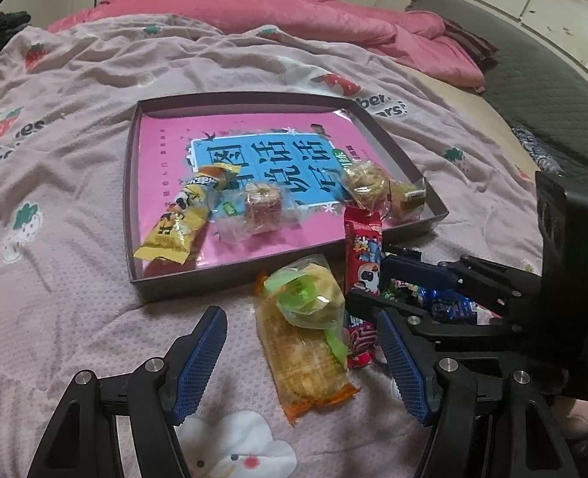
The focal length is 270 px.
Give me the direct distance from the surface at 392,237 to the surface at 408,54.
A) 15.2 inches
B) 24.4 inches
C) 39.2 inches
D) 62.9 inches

C) 39.2 inches

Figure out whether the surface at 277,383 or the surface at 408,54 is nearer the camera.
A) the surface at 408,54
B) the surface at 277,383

B) the surface at 277,383

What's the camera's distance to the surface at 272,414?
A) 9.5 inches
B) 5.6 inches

B) 5.6 inches

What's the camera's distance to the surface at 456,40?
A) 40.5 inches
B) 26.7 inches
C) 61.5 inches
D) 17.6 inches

A) 40.5 inches

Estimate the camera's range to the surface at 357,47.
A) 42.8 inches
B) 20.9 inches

B) 20.9 inches

